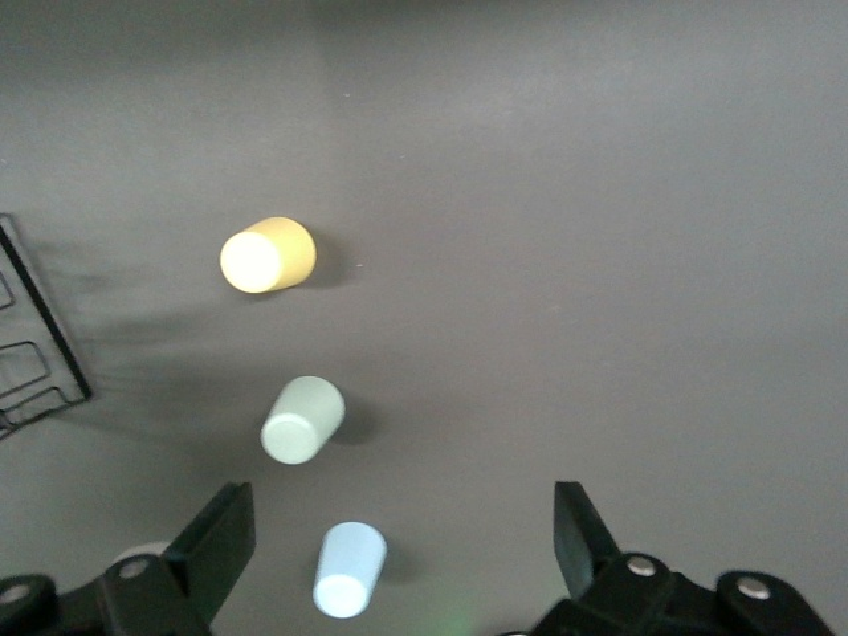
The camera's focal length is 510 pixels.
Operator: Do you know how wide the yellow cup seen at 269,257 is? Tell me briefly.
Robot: 6.3 cm
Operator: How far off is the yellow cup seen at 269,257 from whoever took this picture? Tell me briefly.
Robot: Around 47.0 cm.
